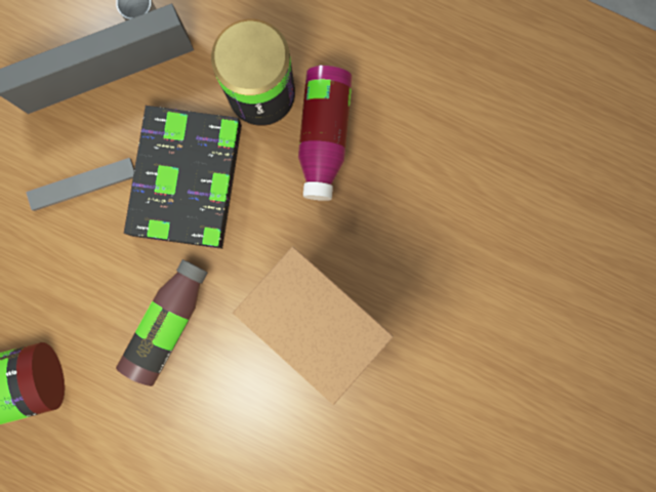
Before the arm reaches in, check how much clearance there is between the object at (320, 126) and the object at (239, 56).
Roughly 11 millimeters.
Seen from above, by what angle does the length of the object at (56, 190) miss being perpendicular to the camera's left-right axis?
Roughly 72 deg.
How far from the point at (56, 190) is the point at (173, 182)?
Roughly 132 millimeters.
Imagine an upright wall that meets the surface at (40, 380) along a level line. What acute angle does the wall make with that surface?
Roughly 0 deg.
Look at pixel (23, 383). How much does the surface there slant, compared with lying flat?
Roughly 2 deg.
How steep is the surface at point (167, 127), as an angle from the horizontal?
Roughly 0 deg.
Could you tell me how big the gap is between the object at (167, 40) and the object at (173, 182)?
Roughly 49 millimeters.
